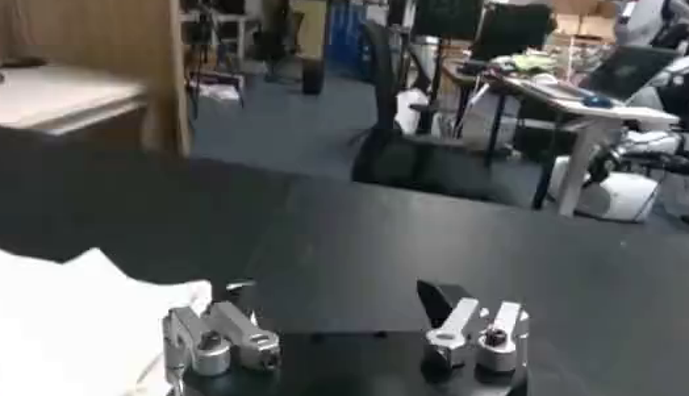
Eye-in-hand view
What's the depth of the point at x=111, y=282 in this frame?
About 33.5 centimeters.
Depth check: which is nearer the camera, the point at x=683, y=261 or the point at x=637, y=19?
The point at x=683, y=261.
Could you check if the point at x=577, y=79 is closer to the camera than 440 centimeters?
Yes.
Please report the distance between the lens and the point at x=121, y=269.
About 37.6 centimeters.
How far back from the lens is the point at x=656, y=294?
About 44.5 centimeters.
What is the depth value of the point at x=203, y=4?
About 385.4 centimeters.
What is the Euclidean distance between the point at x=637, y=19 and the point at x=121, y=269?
About 306.6 centimeters.
